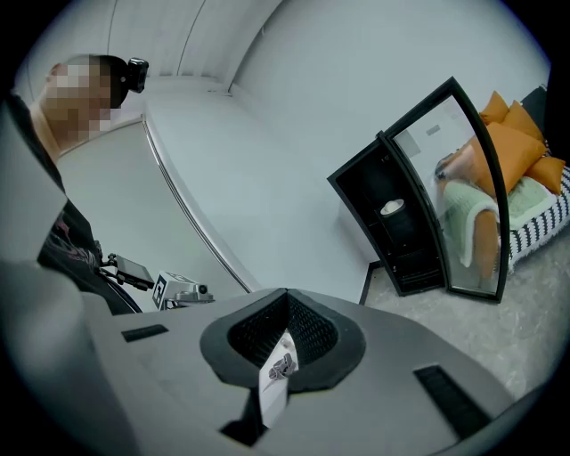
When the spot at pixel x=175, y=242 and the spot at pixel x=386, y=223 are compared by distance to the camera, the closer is the spot at pixel x=175, y=242.
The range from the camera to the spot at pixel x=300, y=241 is 92.9 cm.
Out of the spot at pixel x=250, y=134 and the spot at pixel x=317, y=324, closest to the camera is the spot at pixel x=317, y=324.
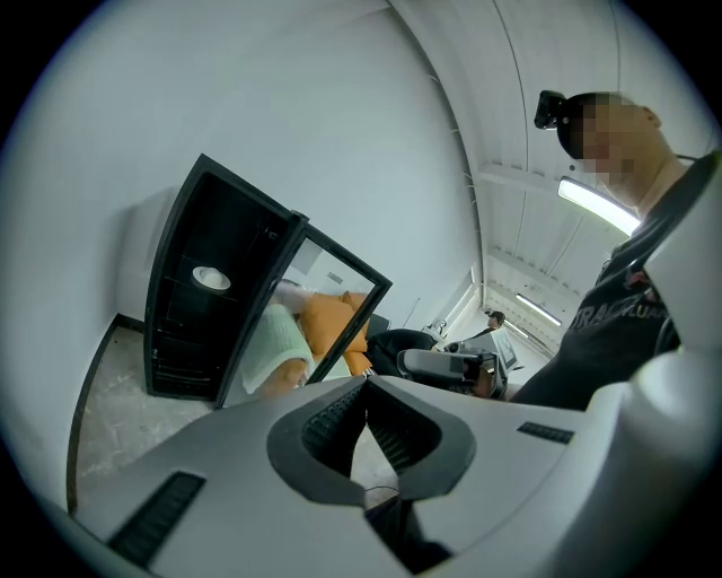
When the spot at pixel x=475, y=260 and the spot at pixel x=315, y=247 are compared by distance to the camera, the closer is the spot at pixel x=315, y=247.
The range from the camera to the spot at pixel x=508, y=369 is 18.5 cm.
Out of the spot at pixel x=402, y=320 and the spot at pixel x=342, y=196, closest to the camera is the spot at pixel x=342, y=196.
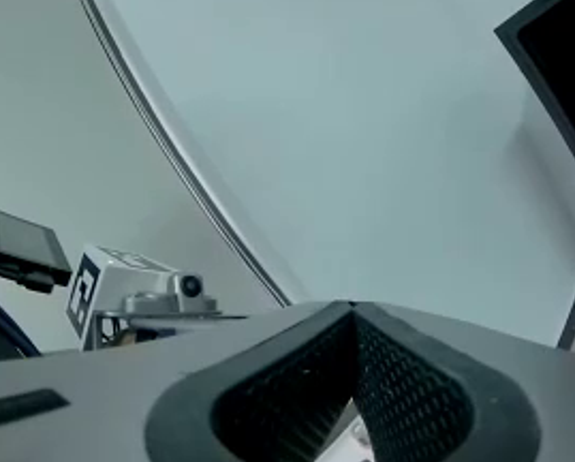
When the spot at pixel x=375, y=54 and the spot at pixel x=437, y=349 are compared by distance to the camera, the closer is the spot at pixel x=437, y=349.
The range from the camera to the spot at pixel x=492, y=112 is 92.2 cm.
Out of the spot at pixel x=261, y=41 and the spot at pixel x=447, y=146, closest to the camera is the spot at pixel x=261, y=41.
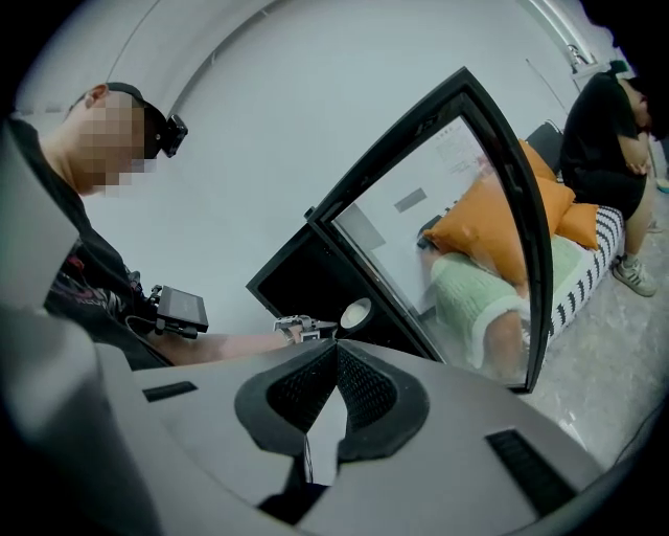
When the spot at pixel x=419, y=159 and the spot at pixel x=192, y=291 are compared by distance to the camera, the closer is the spot at pixel x=419, y=159.
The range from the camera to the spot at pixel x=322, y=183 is 84.5 cm.
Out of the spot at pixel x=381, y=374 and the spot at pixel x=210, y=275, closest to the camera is the spot at pixel x=381, y=374.
